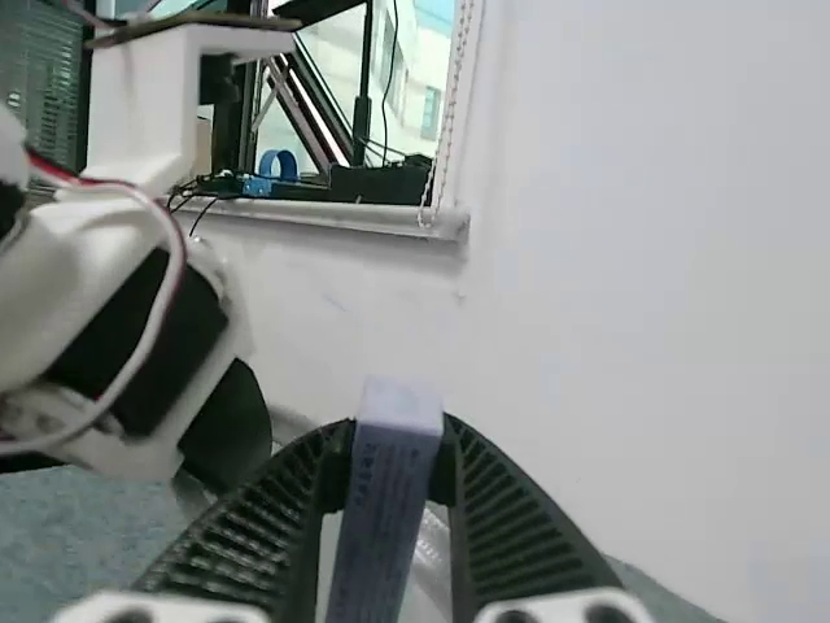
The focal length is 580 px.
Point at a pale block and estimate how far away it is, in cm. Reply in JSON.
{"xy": [383, 493], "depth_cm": 12.1}
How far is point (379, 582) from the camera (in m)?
0.13
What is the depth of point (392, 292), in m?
0.72
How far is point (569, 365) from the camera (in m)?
0.52
